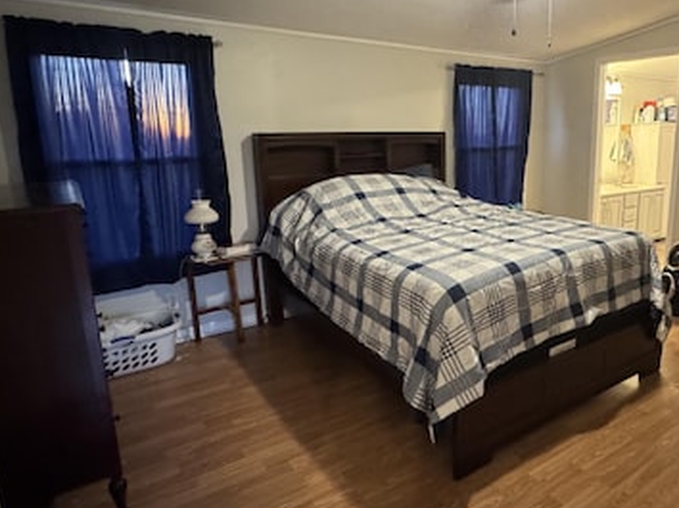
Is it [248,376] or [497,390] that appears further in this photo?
[248,376]

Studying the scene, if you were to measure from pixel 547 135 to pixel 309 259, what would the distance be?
3205mm

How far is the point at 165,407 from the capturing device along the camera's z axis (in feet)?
8.86

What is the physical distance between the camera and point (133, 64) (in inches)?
120

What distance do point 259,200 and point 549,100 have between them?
313 cm

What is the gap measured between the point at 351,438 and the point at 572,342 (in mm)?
1102

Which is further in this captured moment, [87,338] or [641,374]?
[641,374]

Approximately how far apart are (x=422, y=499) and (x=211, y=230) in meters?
2.26

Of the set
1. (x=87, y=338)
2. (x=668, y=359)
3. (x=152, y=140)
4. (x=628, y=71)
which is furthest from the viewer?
(x=628, y=71)

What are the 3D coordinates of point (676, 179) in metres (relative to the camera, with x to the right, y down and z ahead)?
(2.81, -0.62, 3.42)

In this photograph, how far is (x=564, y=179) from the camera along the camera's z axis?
454cm

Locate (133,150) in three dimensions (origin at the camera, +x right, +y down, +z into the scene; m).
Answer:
(-1.17, -0.64, 3.14)

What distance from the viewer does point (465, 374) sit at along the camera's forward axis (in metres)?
1.74

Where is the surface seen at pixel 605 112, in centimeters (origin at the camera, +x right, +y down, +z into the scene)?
(260, -139, 412)

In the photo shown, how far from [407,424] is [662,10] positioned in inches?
136

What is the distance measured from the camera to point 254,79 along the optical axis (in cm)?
339

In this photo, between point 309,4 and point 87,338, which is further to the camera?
point 309,4

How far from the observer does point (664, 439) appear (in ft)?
6.26

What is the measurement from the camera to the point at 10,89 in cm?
290

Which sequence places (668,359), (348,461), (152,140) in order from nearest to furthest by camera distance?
(348,461), (668,359), (152,140)

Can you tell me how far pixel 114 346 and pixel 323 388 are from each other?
1.21m

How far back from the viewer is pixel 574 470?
6.02ft

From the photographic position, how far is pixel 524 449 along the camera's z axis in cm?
200
